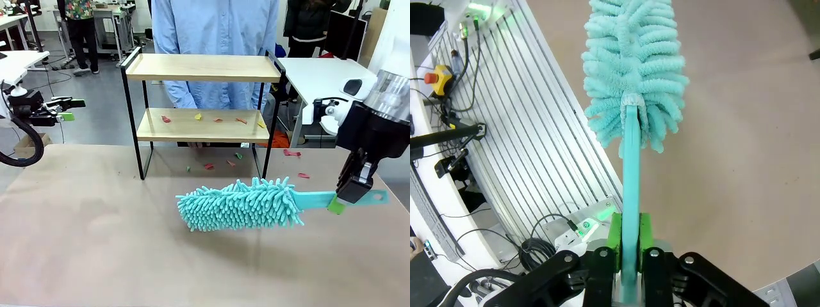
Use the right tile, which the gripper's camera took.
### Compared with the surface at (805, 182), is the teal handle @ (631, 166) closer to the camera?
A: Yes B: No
A

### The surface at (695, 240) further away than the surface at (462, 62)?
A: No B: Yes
A

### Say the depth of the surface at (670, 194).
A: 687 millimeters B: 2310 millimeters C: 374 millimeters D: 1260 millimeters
C

